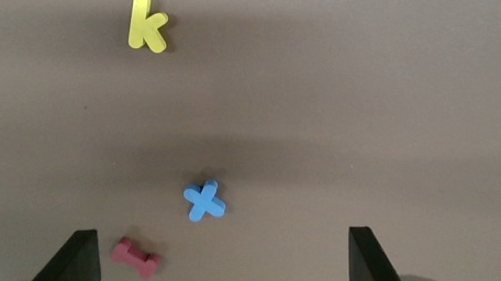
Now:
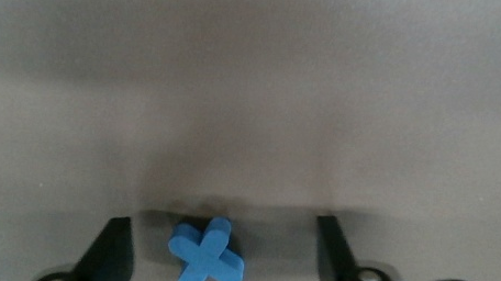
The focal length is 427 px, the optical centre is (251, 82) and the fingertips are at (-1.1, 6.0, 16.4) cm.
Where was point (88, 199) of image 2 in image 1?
[139, 168]
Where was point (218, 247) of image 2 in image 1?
[210, 194]
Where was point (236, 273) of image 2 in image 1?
[221, 209]
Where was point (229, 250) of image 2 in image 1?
[216, 197]
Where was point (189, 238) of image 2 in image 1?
[194, 190]
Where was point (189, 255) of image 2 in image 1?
[195, 199]
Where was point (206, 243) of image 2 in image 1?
[203, 192]
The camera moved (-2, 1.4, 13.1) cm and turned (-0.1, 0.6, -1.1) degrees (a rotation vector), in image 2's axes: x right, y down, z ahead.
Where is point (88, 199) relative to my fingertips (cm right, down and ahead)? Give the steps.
Same point in image 1: (139, 168)
Lens distortion: small
With the camera's turn undone = (139, 168) rotated by (0.1, -0.6, 1.1) degrees = (133, 165)
Shift in x = 133 − 88 = 45 px
Pixels from centre = 133 − 251 = -118 px
Depth = (focal length × move right − pixels from centre × move ahead) / shift = (427 × (-2) − (-118) × 13.1) / 45 = (-854 − (-1545.8)) / 45 = 691.8 / 45 = 15.4 cm
Right of the camera = (x − centre x) × depth / focal length = (88 − 251) × 15.4 / 427 = -5.9 cm
Down from the camera = (y − centre y) × depth / focal length = (199 − 82) × 15.4 / 427 = 4.2 cm
Offset = (right, down, depth) − fingertips = (-5.9, 4.2, 15.4) − (-1.1, 6.0, 16.4) = (-4.8, -1.8, -1.0) cm
Between the fingers? no
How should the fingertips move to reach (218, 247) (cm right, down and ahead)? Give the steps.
Same point in image 1: (210, 194)
Lens distortion: small
With the camera's turn undone = (210, 194) rotated by (0.1, -0.6, 1.1) degrees = (203, 192)
Shift in y = 192 − 247 = -55 px
Pixels from centre = 192 − 82 = 110 px
Depth = (focal length × move down − pixels from centre × move ahead) / shift = (427 × 1.4 − 110 × 13.1) / (-55) = (597.8 − 1441) / (-55) = -843.2 / (-55) = 15.3 cm
Right of the camera = (x − centre x) × depth / focal length = (218 − 251) × 15.3 / 427 = -1.2 cm
Down from the camera = (y − centre y) × depth / focal length = (247 − 82) × 15.3 / 427 = 5.9 cm
Offset = (right, down, depth) − fingertips = (-1.2, 5.9, 15.3) − (-1.1, 6.0, 16.4) = (-0.1, -0.1, -1.1) cm
Between the fingers? yes
